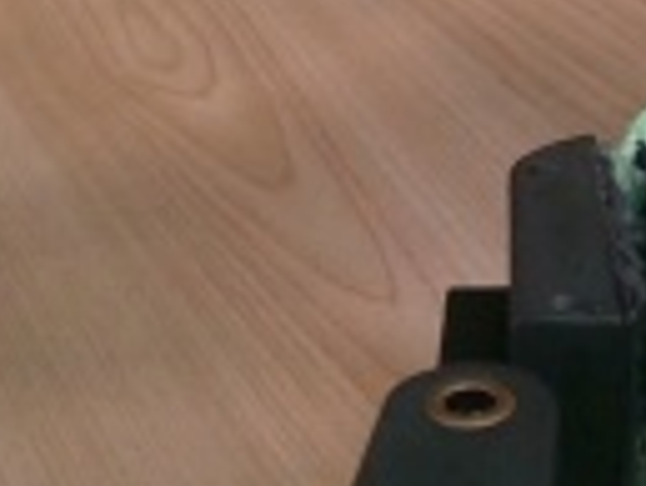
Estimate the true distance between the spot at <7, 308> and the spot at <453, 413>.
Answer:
6.8 inches
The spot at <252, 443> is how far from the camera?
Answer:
7.9 inches
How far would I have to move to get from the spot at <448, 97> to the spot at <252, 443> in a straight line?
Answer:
3.6 inches
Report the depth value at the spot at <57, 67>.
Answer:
10.9 inches
